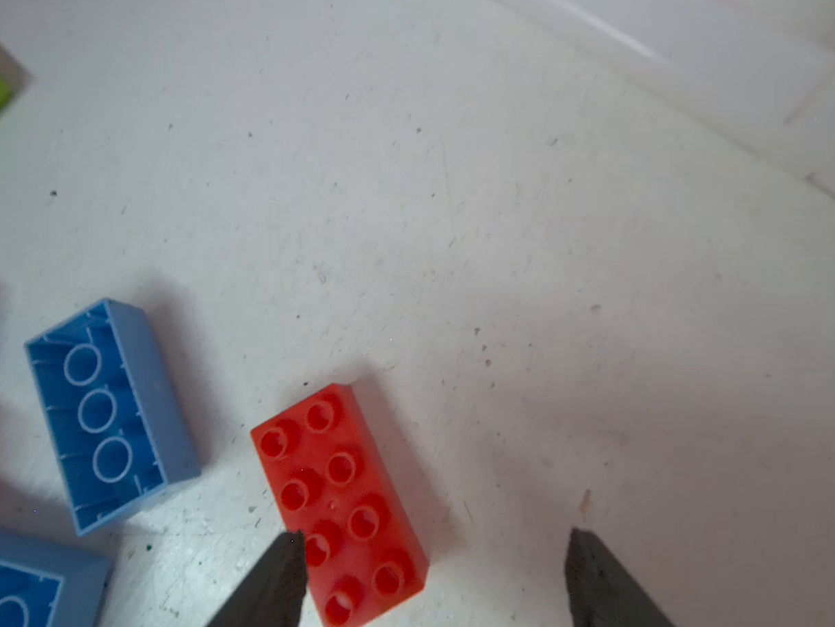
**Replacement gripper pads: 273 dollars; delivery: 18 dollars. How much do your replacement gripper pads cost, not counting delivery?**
273 dollars

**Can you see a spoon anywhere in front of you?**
No, I can't see a spoon.

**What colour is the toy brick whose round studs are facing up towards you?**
The brick with its studs facing up is red.

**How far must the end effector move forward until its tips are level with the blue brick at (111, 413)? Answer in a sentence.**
Along the tool axis, the blue brick at (111, 413) sits beyond the tool tip by 0.068 m.

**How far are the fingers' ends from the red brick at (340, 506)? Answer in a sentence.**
The distance separating the red brick at (340, 506) from the fingertips is 0.058 m.

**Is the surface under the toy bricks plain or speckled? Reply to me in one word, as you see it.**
Speckled

